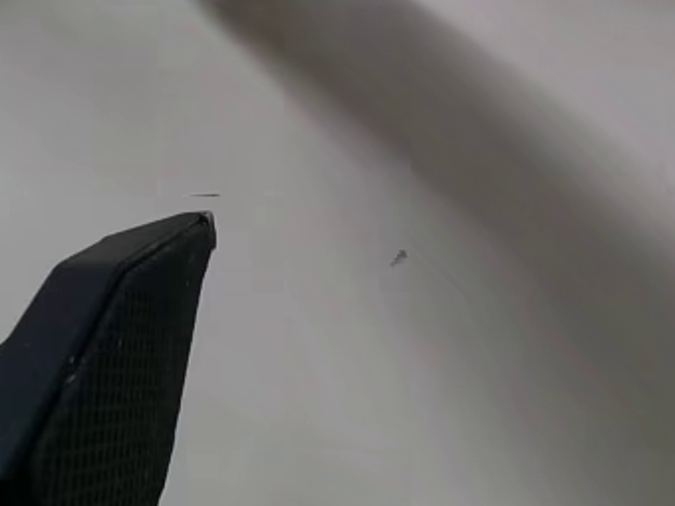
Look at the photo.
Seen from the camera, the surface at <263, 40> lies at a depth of 11.8 in.
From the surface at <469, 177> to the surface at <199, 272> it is 6.4 in.
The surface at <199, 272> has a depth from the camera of 4.0 in.
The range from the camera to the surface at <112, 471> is 2.9 in.
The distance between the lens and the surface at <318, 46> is 11.7 in.
